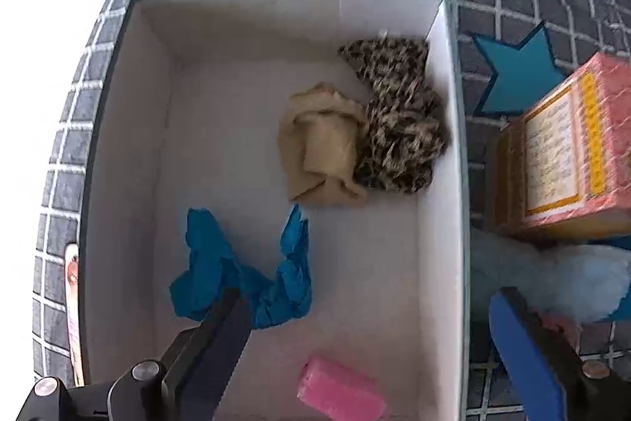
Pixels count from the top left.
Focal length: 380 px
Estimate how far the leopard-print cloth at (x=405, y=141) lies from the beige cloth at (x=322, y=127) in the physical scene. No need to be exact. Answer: 6 cm
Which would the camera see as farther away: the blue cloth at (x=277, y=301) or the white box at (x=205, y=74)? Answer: The white box
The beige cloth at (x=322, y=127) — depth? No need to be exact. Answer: 24 cm
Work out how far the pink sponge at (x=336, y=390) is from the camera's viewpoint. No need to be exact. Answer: 20 cm
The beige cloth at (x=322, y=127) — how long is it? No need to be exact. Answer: 9 cm
